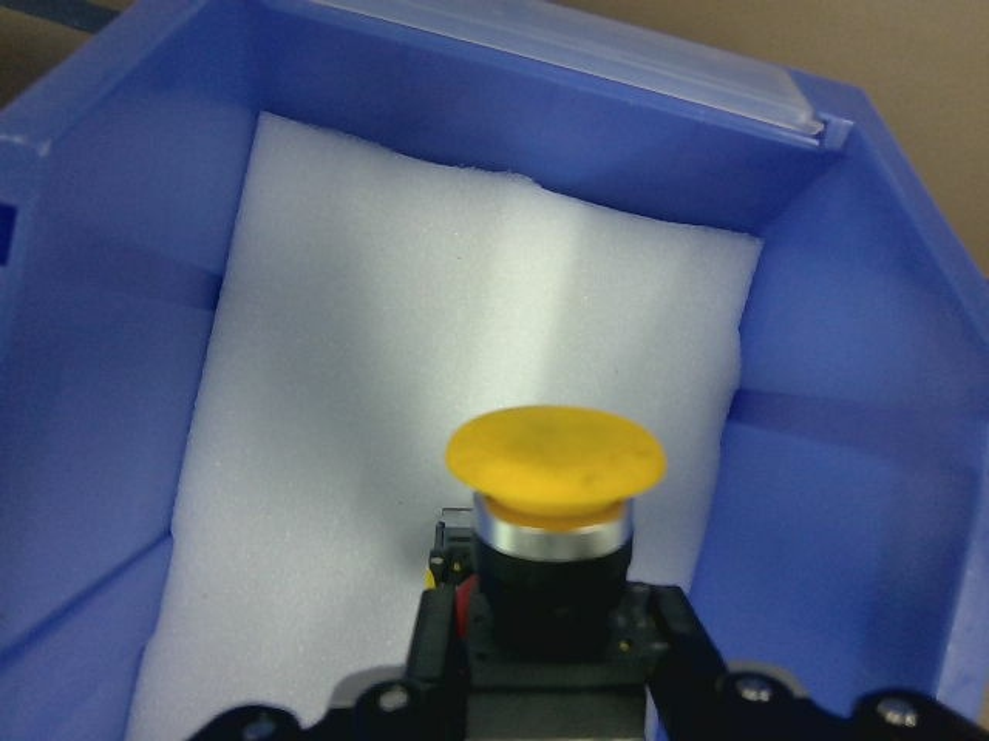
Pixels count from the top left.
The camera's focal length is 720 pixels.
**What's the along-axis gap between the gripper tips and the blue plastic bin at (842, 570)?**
For the fingertips to be even with the blue plastic bin at (842, 570), the arm must advance 0.018 metres.

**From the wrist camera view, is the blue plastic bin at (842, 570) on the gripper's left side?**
no

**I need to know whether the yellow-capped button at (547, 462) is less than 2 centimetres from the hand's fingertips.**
no

